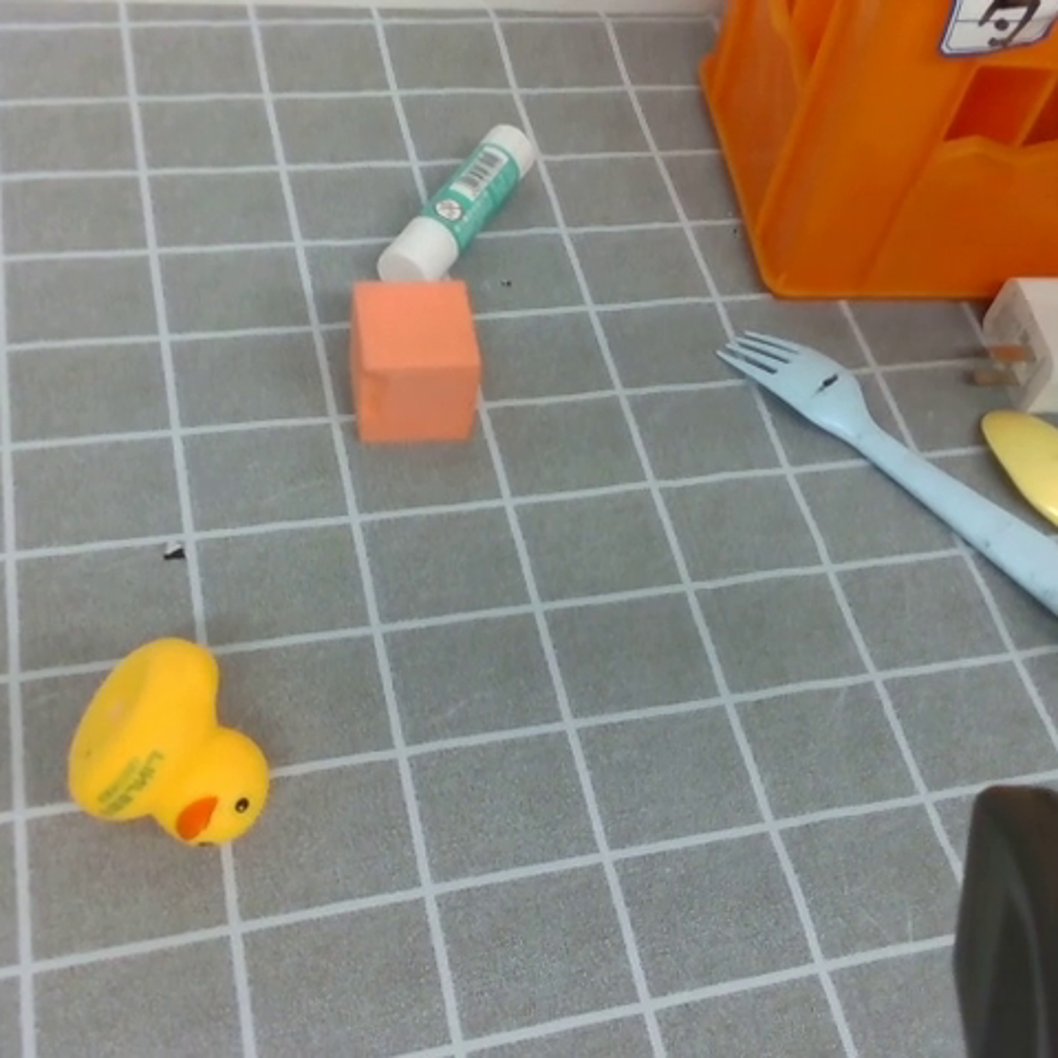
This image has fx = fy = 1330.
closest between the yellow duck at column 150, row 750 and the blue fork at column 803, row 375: yellow duck
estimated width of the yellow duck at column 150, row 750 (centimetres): 4.7
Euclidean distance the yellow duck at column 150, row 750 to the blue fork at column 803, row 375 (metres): 0.259
